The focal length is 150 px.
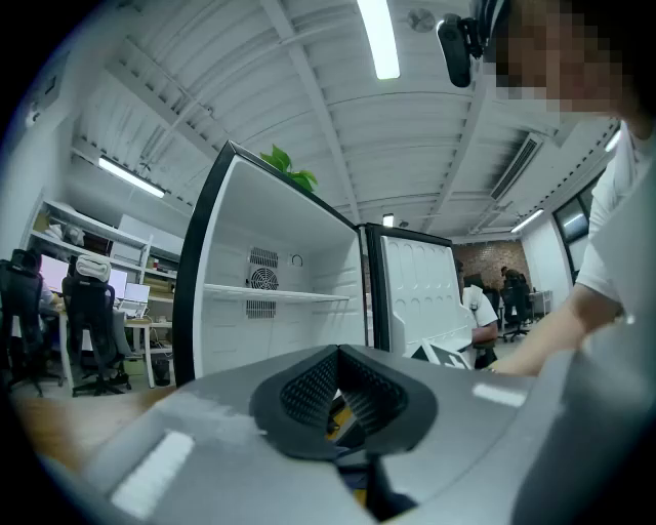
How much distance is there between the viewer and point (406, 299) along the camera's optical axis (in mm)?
435

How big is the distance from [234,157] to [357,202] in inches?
117.05

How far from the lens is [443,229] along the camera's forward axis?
354.4 cm

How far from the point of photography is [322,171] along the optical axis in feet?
7.029

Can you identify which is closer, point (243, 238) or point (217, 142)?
point (243, 238)

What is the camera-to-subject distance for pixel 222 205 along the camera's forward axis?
27.9 centimetres

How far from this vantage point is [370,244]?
1.451 feet

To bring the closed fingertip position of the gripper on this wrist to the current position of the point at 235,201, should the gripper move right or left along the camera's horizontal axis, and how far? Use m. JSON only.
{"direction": "left", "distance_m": 0.212}

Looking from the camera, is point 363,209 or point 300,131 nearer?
point 300,131

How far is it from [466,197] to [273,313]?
3.711m

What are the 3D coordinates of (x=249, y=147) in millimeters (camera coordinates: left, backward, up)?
(1115, -1609, 1595)

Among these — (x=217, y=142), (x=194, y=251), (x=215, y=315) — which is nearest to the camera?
(x=194, y=251)

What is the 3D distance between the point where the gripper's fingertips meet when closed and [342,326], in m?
0.347

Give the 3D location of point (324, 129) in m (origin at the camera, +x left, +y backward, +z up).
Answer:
(0.098, -1.329, 1.460)

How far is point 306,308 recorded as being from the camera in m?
0.523

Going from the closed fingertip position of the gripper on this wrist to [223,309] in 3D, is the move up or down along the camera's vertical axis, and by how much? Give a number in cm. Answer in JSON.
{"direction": "down", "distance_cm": 4.8}

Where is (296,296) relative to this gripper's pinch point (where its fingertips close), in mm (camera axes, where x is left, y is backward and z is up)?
(85, -208, -9)

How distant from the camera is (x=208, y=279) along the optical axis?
30.1 cm

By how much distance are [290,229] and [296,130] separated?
6.224ft

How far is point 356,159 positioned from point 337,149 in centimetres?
45.4

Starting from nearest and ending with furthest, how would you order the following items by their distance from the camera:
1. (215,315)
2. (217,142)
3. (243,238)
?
(215,315) < (243,238) < (217,142)

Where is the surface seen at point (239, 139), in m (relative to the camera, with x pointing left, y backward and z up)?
(1.207, -1.475, 1.631)

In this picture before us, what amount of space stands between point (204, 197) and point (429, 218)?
4031mm

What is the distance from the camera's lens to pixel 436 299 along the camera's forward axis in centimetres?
46.9

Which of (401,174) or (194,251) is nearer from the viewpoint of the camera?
(194,251)

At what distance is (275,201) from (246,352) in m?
0.372

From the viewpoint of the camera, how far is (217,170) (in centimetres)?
16.7
